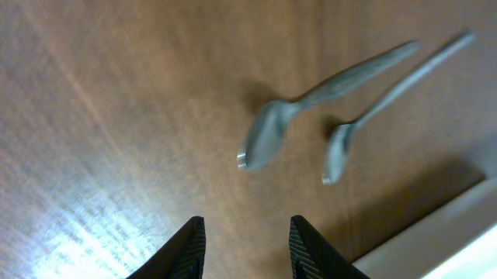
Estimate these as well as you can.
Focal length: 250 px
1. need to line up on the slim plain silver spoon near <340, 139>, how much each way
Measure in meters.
The move is 0.056 meters to the right and 0.006 meters up.
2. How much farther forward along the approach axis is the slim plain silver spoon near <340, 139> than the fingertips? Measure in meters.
0.065 meters along the approach axis.
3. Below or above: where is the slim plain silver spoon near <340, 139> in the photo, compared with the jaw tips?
In the photo, the slim plain silver spoon near <340, 139> is above the jaw tips.
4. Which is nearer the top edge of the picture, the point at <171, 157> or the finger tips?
The point at <171, 157> is closer to the top edge than the finger tips.
